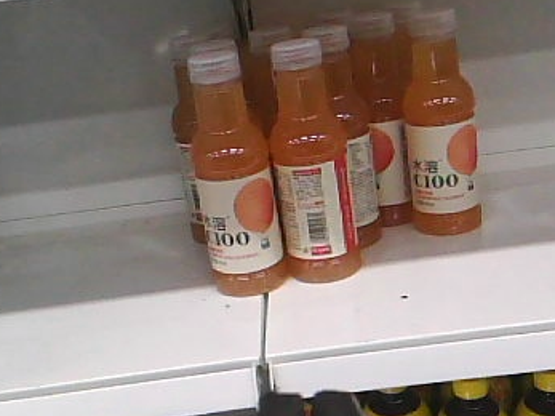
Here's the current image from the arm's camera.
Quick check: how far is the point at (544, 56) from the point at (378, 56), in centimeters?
about 22.1 centimeters
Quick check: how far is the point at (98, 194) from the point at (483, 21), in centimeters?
about 45.2 centimeters
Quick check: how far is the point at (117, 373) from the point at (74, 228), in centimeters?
about 34.0 centimeters
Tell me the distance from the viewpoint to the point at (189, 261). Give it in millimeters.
about 754 millimeters
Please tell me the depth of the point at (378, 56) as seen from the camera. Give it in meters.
about 0.722 meters
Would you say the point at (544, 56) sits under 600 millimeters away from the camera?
no
